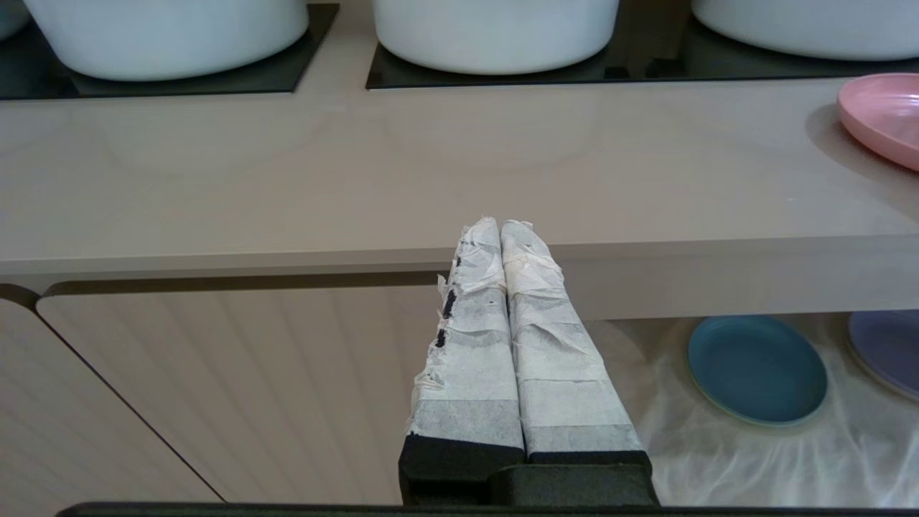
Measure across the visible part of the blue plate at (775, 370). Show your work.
Real size ≈ 19.4 cm
Opposite edges: (690, 370), (825, 370)
Size in pixels = 825 - 690 = 135 px
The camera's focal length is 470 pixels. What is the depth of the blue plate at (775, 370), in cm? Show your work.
Depth = focal length · real size / size in pixels = 470 · 19.4 / 135 = 67.5 cm
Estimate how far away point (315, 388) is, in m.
0.443
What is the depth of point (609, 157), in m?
0.424
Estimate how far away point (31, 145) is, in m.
0.458
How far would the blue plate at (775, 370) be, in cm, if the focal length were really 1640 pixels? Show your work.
Depth = focal length · real size / size in pixels = 1640 · 19.4 / 135 = 235.7 cm
